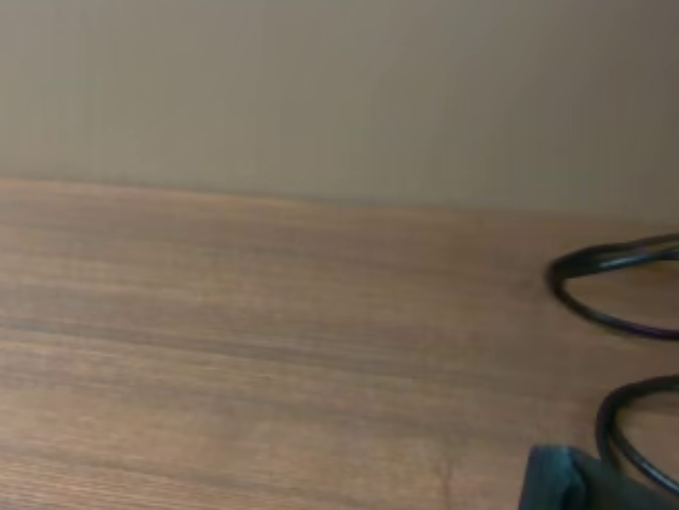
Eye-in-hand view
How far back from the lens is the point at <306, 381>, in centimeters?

Approx. 41.8 cm.

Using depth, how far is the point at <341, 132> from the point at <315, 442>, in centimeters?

Approx. 31.1 cm.

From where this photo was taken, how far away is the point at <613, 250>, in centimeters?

Approx. 60.2 cm.

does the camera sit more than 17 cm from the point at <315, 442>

Yes.

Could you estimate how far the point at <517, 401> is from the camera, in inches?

Approx. 16.8 in.

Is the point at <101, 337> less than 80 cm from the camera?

Yes.

